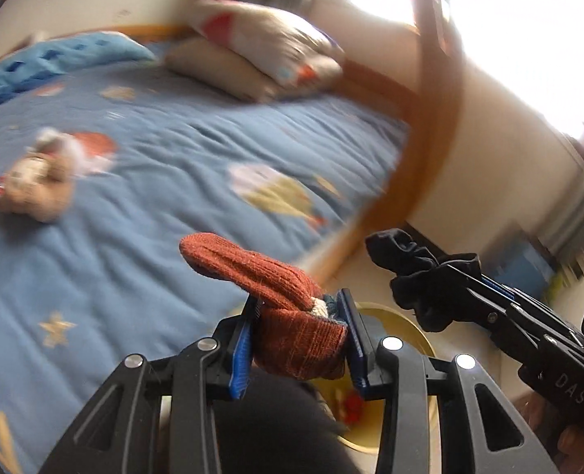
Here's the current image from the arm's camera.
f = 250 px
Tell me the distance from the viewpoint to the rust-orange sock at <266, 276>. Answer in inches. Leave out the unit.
3.8

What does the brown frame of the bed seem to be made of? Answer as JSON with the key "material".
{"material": "wood"}

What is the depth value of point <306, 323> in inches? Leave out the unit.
3.4

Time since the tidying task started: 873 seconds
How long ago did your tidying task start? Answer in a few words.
873 seconds ago

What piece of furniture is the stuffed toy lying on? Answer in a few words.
On the bed

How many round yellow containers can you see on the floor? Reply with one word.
One

